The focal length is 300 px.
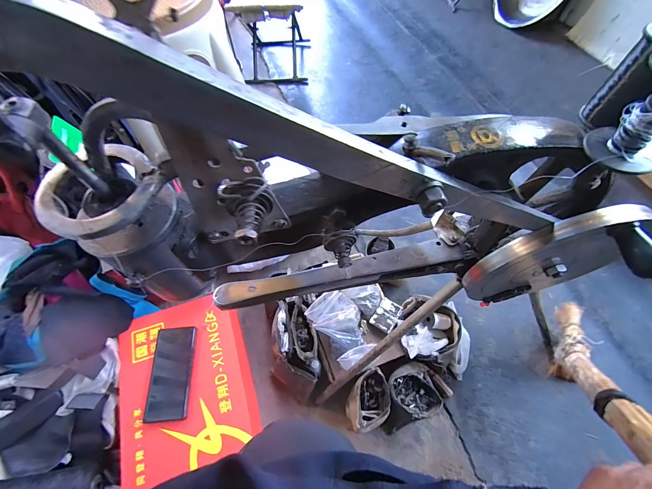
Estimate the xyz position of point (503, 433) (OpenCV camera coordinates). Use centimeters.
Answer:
(34.9, 37.4, 59.6)

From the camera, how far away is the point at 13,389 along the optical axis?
1.700 ft

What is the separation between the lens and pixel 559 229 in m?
0.251

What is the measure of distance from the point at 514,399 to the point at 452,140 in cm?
66.6

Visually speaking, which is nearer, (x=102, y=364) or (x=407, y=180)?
(x=407, y=180)

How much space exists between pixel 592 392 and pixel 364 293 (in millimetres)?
370

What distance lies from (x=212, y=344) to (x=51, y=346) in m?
0.266

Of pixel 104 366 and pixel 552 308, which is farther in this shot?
pixel 552 308

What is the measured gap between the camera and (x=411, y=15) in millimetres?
1195

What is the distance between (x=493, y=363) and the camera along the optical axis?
0.664 m

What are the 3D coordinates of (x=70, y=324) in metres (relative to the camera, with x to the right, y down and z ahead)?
(-0.459, 0.143, 0.542)

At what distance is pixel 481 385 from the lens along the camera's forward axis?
647 mm

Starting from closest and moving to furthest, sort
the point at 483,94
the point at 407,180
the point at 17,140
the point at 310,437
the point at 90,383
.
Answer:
1. the point at 17,140
2. the point at 407,180
3. the point at 310,437
4. the point at 90,383
5. the point at 483,94

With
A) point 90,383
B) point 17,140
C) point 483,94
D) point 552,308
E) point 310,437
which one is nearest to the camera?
point 17,140

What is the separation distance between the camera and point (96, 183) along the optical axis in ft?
0.506

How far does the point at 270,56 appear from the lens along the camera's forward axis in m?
1.118

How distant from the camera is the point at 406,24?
1.172 meters

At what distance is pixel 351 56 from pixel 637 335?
1.161 metres

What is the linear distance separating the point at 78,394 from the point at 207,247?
1.759 ft

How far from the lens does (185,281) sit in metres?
0.215

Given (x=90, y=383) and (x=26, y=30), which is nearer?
(x=26, y=30)

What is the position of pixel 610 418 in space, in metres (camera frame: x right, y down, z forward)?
(0.292, 0.179, 0.310)

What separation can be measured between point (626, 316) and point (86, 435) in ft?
3.693
